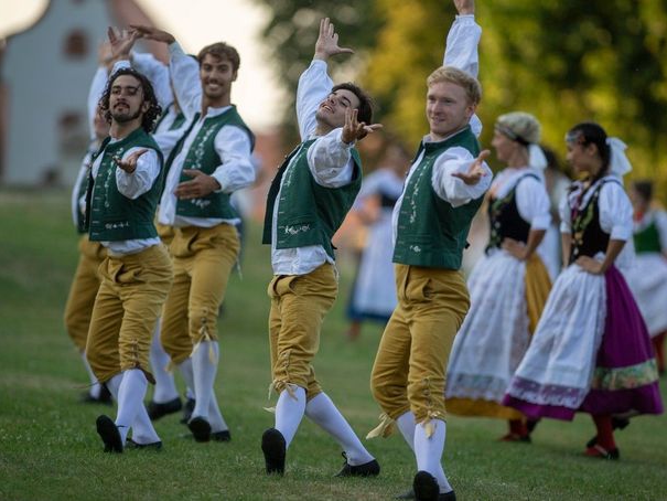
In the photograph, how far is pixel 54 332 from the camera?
25.3m

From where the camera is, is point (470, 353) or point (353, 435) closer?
point (353, 435)

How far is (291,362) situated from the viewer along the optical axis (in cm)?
1047

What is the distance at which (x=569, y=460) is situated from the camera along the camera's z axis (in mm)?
13632

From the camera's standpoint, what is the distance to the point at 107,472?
397 inches

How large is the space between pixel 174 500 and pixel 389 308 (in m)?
18.9

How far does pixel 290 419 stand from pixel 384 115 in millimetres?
63288

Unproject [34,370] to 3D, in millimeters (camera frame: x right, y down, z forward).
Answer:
(-2589, 1036, 18475)

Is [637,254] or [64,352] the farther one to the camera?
[637,254]

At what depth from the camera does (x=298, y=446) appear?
13.1 m

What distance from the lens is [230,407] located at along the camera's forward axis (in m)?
16.1

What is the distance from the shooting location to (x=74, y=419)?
13.5 meters

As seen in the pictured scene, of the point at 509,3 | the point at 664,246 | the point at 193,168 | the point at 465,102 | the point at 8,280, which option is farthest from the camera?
the point at 509,3

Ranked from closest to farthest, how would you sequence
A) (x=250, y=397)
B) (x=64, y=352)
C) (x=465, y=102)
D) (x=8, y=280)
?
(x=465, y=102) < (x=250, y=397) < (x=64, y=352) < (x=8, y=280)

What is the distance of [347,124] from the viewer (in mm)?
9748

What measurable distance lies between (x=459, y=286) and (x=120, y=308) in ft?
8.42

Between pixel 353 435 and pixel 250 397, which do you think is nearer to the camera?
pixel 353 435

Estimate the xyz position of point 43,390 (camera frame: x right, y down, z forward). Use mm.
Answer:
(-2201, 1059, 16189)

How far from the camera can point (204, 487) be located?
32.1ft

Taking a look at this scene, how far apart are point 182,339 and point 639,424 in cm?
574

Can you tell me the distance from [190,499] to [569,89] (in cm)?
3364

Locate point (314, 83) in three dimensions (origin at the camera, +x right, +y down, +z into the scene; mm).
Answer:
(-100, -888, 11341)

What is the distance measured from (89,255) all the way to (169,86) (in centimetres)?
135
